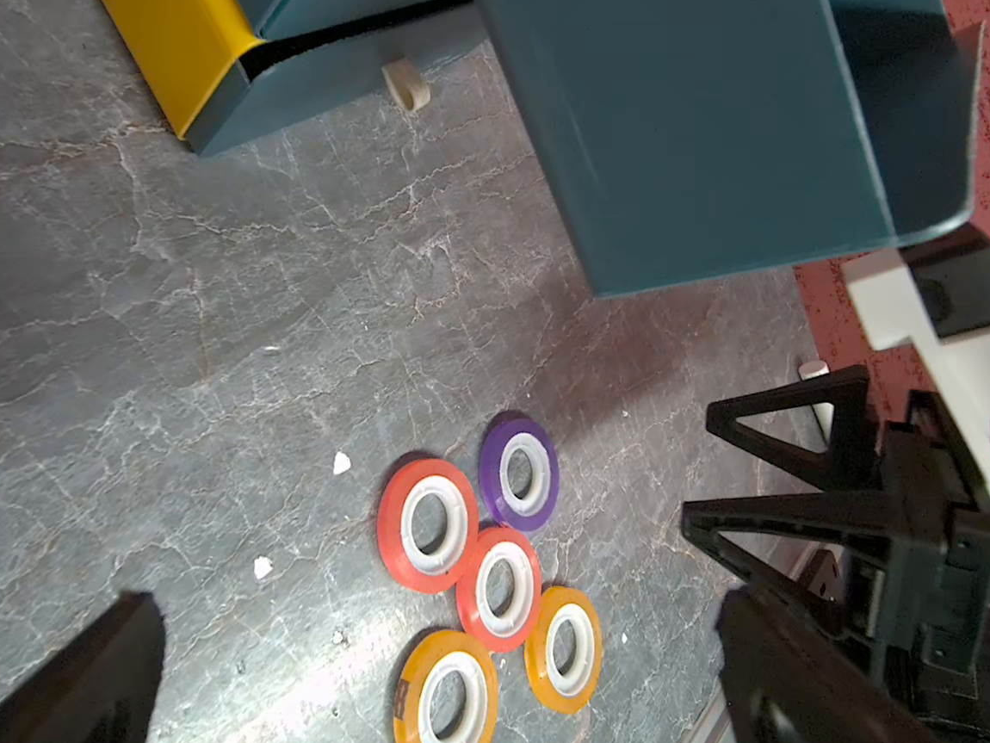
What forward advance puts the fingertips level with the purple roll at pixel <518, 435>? 7.4 inches.
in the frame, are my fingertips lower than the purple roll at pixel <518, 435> Yes.
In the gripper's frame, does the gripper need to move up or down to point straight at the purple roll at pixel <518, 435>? Down.
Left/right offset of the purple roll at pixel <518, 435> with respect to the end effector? Right 1.7 inches.
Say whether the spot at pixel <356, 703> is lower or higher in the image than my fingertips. Lower.
